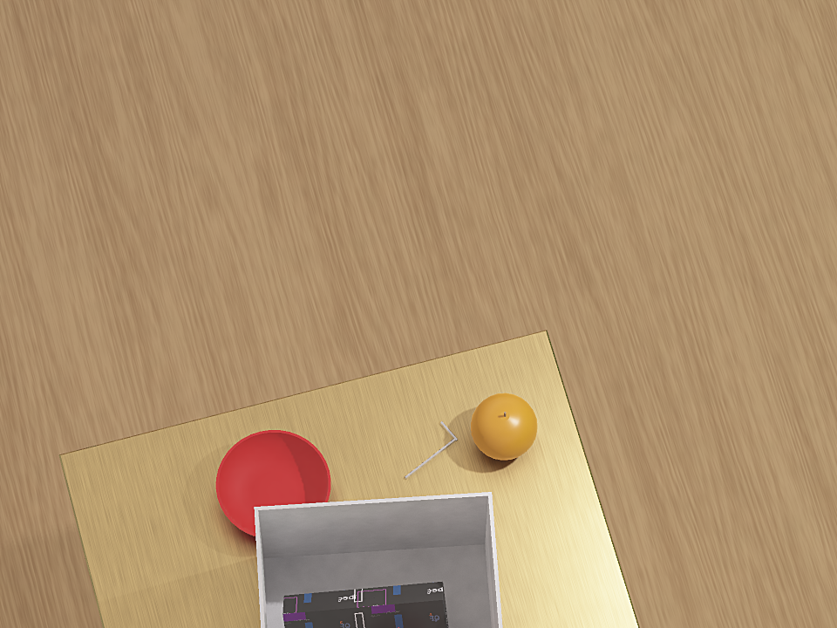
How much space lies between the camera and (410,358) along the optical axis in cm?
529.1

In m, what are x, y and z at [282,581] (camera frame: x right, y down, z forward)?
(-0.154, 0.302, 4.195)

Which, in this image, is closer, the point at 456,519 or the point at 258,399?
the point at 456,519

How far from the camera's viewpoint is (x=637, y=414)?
17.258 ft

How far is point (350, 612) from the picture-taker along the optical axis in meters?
4.077

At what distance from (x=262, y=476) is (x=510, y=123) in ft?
4.311

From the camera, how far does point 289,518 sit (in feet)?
13.397

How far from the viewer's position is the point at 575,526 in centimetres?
422.5

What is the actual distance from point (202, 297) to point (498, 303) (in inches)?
16.69

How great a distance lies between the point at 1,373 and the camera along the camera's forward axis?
5279 mm

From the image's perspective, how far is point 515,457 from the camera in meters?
4.225

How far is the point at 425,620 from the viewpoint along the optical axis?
13.390 feet

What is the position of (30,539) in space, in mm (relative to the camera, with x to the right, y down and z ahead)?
(-543, 315, 5186)

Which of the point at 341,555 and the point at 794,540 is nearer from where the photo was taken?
the point at 341,555

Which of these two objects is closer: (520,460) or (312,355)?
(520,460)

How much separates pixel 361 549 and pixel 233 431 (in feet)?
0.685

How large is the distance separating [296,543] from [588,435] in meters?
1.150
